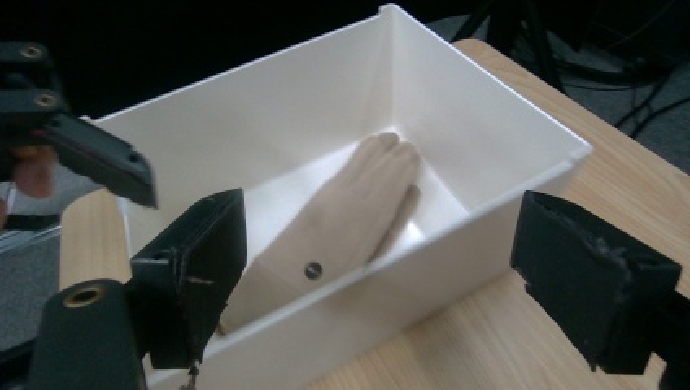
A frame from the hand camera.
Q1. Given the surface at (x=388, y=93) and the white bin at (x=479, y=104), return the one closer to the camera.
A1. the white bin at (x=479, y=104)

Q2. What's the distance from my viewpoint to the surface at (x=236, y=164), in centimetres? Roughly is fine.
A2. 36 cm

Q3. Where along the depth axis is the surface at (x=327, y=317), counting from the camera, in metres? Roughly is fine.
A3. 0.19 m

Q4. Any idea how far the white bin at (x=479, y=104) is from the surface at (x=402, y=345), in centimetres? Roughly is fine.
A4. 20 cm

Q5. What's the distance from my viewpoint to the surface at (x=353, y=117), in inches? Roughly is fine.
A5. 15 in

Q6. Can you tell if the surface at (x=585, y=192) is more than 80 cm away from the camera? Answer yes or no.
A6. no

